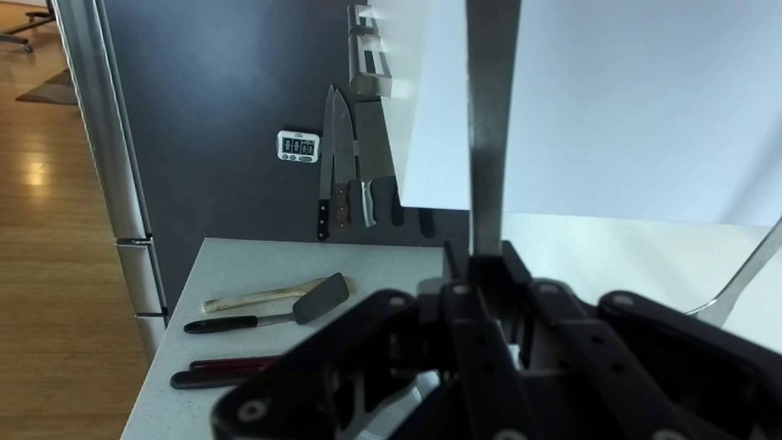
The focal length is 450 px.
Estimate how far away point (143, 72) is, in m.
0.874
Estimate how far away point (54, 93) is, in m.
3.577
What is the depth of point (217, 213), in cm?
104.0
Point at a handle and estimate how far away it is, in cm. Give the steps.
Pixel: (221, 324)
Edges: (184, 329), (258, 320)
Apparent span = √((258 − 184)² + (329 − 320)²) = 75 px
True span ≈ 13.0 cm
Distance from the camera = focal length × true span / apparent span = 450 × 13.0 / 75 = 78.0 cm
